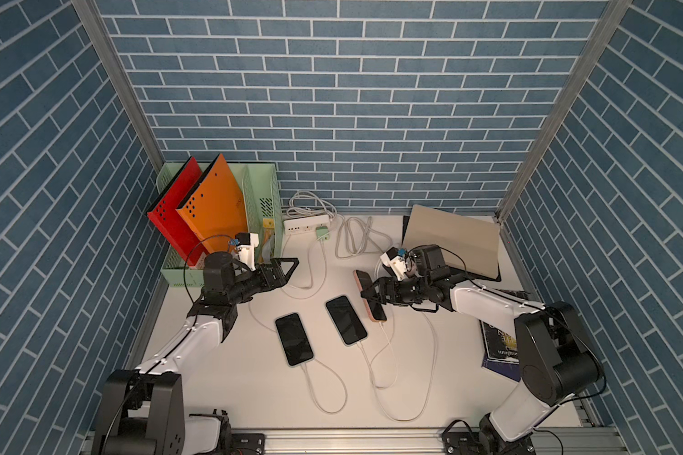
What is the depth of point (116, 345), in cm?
88.0
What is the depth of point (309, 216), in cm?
117.5
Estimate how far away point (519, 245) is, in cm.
119.3
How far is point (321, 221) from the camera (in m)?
1.161
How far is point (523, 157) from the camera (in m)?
1.089
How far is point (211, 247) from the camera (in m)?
0.911
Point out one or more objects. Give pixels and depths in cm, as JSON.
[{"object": "middle phone green case", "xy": [339, 308], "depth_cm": 99.8}, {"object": "orange file folder", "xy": [213, 214], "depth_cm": 98.9}, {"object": "white power strip", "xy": [304, 227], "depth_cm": 114.8}, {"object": "red file folder", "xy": [164, 212], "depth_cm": 84.4}, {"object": "green plastic file basket", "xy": [258, 184], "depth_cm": 104.0}, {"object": "aluminium front rail", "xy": [559, 449], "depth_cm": 67.8}]
